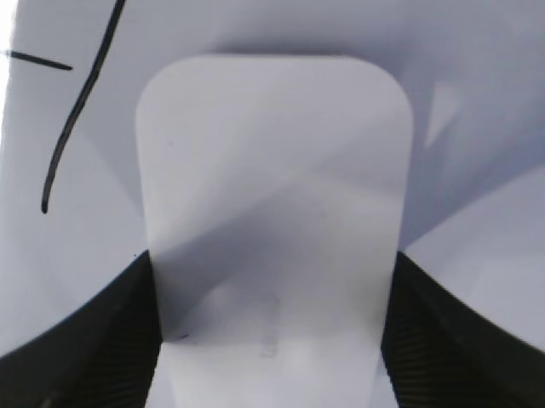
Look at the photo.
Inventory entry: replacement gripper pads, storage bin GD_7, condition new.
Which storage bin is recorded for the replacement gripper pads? Bin GD_7
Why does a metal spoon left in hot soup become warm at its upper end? Heat travels along the metal by conduction.
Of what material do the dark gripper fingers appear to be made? Black plastic or rubber
For this image, is point (x=283, y=172) less than 23 centimetres away from the camera? yes
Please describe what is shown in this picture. A pale object with rounded corners is positioned between two dark gripper fingers, above a light surface bearing dark lines.
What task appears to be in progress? The gripper appears to be wiping marks from a light surface.
